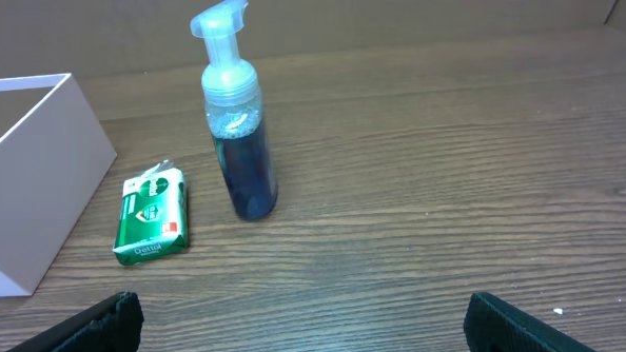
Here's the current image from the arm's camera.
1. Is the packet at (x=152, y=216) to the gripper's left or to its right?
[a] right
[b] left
[b]
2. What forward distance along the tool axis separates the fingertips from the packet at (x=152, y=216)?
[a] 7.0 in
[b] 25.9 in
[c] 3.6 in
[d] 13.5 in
[a]
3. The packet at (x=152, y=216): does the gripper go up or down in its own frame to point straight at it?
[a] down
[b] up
[a]
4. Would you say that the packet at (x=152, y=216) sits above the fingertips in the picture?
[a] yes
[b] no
[a]
